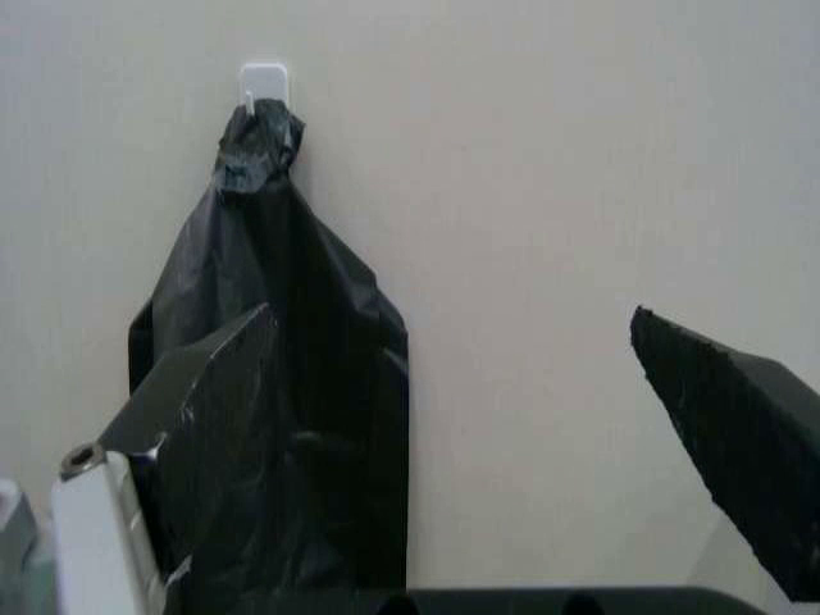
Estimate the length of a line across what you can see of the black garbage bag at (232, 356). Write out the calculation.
True size ~ 30.0 cm
Endpoints: (130, 356), (406, 356)
Size in pixels = 406 - 130 = 276 px
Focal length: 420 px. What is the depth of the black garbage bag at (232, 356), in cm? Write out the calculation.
Distance from the camera = focal length * true size / size in pixels = 420 * 30.0 / 276 = 45.7 cm
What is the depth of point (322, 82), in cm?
41.5
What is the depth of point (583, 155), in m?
0.396
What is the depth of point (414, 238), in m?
0.424
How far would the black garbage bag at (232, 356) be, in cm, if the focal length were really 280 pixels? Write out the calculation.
Distance from the camera = focal length * true size / size in pixels = 280 * 30.0 / 276 = 30.4 cm
